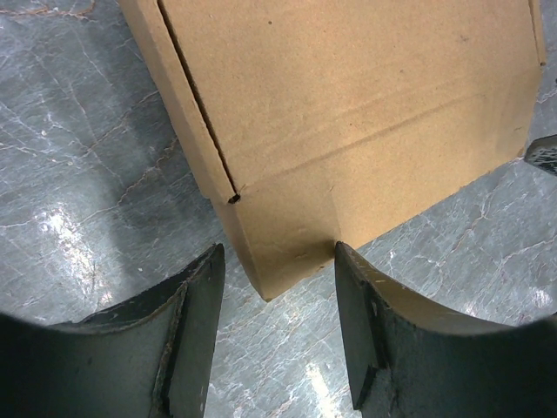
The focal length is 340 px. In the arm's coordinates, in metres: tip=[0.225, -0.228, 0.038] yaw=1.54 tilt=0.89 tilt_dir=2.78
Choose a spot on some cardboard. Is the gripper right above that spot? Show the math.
Cardboard: pixel (327, 117)
Going straight down, the gripper lands at: (278, 254)
Gap right in the image: about 0.011 m
Gap up in the image: about 0.055 m
Image right, in the arm's axes = (cos(yaw), sin(yaw)) = (cos(1.54), sin(1.54)) = (0.031, 1.000)
Image up, in the arm's axes = (-sin(yaw), cos(yaw)) = (-1.000, 0.031)
Move = gap right * image right + gap up * image up = 0.011 * (0.031, 1.000) + 0.055 * (-1.000, 0.031) = (-0.055, 0.013) m
Goal = tip + move = (0.225, -0.228) + (-0.055, 0.013) = (0.170, -0.215) m
Length of the move = sqrt((-0.055)^2 + 0.013^2) = 0.057 m
Lined up (within 0.02 m)? 0.057 >= 0.02, so no
